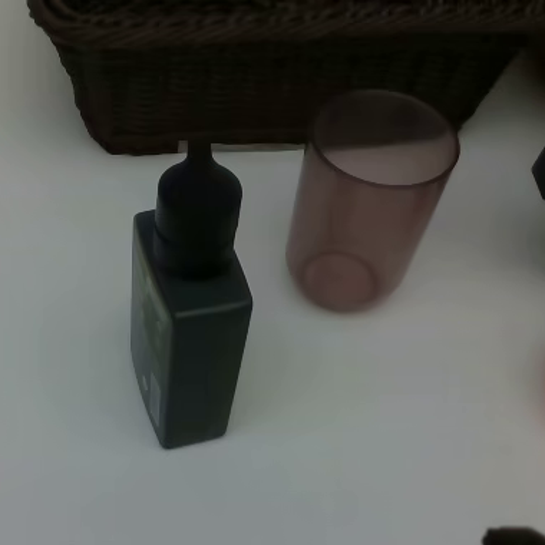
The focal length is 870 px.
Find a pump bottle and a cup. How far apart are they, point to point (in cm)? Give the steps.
Pump bottle: pixel (191, 330), depth ≈ 33.8 cm
Cup: pixel (367, 201), depth ≈ 39.0 cm
Difference in the image plane ≈ 9.9 cm
Depth difference = 39.0 - 33.8 = 5.2 cm
Total distance = sqrt(difference in the image plane^2 + depth difference^2) = sqrt(9.9^2 + 5.2^2) = 11.2 cm
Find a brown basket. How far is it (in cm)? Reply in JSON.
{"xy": [274, 73], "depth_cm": 47.6}
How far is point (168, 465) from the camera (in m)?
0.407
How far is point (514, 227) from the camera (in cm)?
51.3
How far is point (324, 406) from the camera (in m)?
0.431
